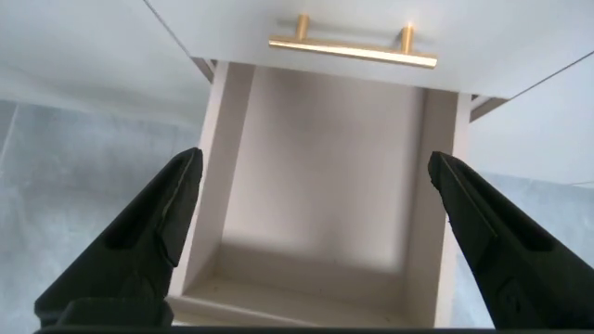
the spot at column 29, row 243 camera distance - 0.92 m
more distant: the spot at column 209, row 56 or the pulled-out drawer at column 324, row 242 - the pulled-out drawer at column 324, row 242
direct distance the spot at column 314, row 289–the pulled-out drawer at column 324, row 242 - 0.08 m
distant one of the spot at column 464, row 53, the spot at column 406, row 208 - the spot at column 406, row 208
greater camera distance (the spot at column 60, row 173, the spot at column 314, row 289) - the spot at column 60, row 173
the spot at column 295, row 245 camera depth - 0.51 m
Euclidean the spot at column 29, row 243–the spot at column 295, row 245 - 0.92 m
